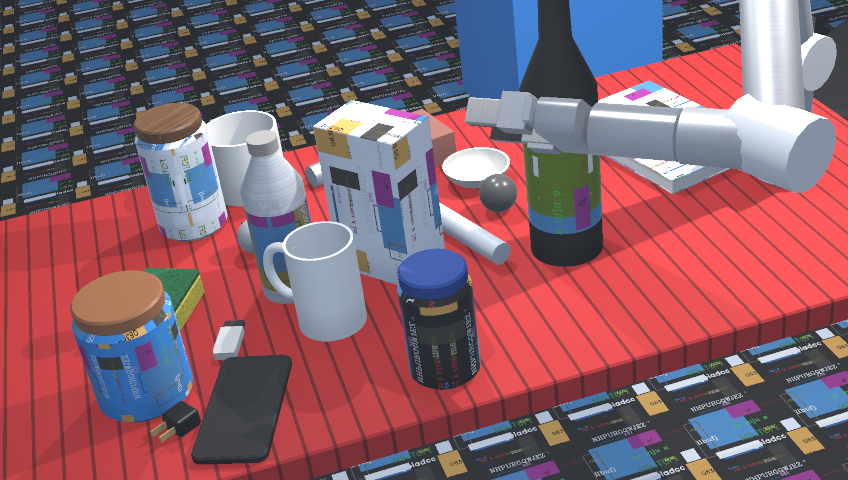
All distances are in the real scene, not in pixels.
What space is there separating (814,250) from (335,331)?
488mm

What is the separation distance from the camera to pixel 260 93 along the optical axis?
336.3cm

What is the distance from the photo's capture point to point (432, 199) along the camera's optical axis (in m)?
1.188

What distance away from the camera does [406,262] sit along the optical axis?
3.382 ft

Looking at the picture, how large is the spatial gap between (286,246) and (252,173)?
8.1 centimetres

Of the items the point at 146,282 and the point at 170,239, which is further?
the point at 170,239

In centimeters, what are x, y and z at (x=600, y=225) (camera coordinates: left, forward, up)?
(-18.2, 120.1, 1.5)

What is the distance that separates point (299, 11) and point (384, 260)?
2.806m

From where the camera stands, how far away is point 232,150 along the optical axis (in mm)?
1341

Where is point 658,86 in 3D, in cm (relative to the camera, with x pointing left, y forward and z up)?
(-29.8, 148.4, 19.5)

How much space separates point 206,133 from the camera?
4.235ft

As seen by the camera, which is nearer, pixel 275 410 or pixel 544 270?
pixel 275 410

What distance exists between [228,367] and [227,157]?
323mm

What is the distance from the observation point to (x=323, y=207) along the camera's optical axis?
53.49 inches

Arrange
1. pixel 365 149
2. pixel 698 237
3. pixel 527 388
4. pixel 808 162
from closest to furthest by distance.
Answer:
1. pixel 808 162
2. pixel 527 388
3. pixel 365 149
4. pixel 698 237

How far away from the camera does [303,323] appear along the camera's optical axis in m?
1.144

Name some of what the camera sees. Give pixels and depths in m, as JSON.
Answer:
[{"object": "jar", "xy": [131, 345], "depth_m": 1.020}, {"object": "ball", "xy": [498, 193], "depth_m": 1.278}]

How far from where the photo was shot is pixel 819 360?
83.62 inches
